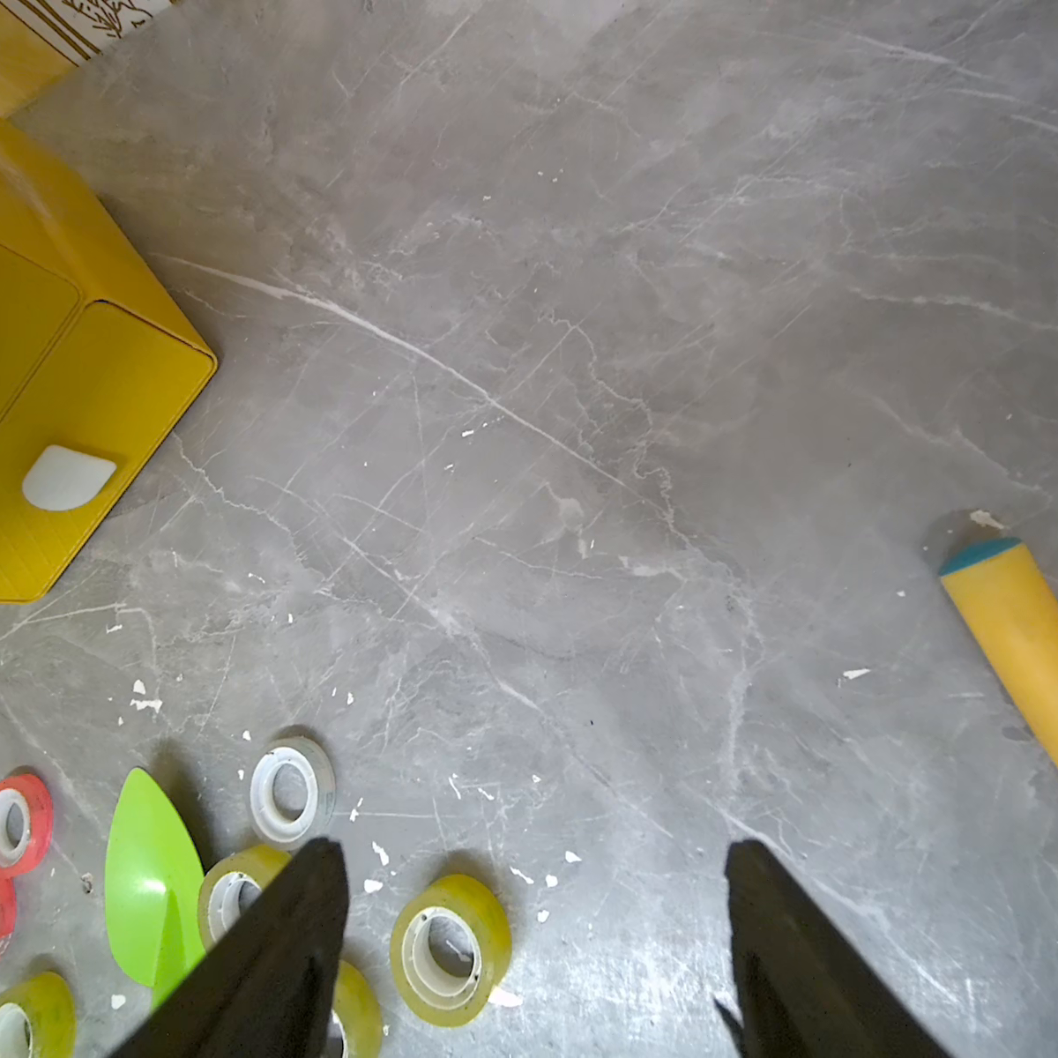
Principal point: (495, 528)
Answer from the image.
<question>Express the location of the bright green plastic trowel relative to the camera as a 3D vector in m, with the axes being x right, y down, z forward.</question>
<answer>(-0.191, 0.165, 0.309)</answer>
